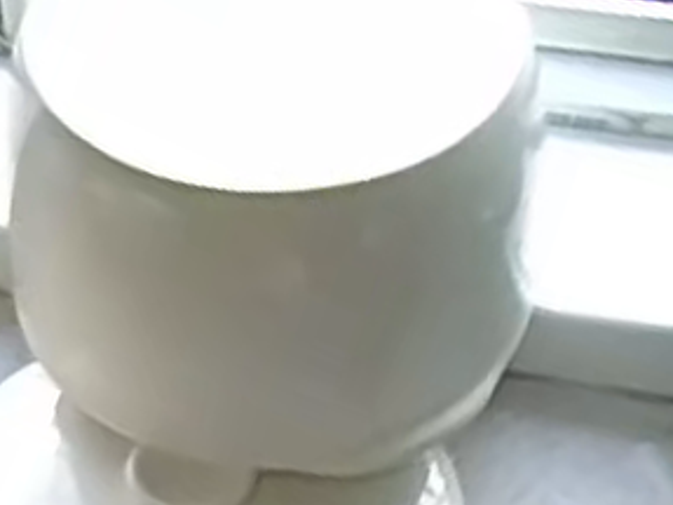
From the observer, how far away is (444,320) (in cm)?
52.6

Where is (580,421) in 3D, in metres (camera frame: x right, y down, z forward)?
(0.092, 0.064, 0.593)

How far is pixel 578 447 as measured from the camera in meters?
0.587

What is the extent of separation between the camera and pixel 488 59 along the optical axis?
0.501 m

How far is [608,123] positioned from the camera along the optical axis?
2.106 ft

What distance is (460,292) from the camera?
1.716 ft

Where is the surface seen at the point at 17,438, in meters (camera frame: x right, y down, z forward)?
(-0.117, 0.068, 0.569)

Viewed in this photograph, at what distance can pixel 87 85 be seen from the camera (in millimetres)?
500

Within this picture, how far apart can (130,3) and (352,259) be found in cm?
11.3

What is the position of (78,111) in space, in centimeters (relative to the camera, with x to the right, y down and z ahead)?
(-8.2, -4.5, 49.6)

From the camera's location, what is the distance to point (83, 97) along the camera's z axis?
0.498 metres

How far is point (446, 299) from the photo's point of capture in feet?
1.715

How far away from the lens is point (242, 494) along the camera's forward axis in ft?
1.716
